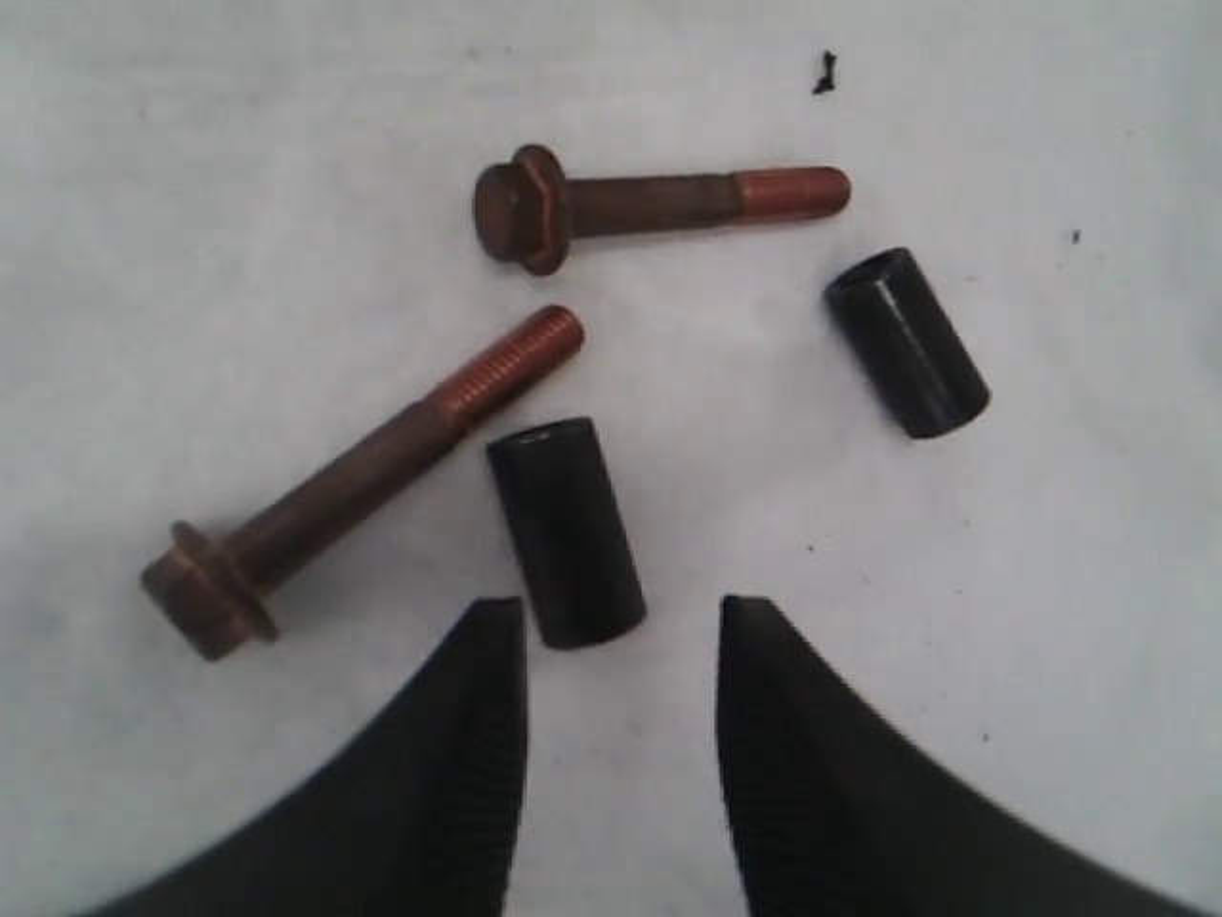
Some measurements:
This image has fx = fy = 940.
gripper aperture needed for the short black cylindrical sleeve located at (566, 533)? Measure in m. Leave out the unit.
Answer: 0.017
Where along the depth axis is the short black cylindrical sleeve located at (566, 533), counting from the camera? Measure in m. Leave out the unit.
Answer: 0.142
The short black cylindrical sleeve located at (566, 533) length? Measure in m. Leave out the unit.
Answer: 0.034
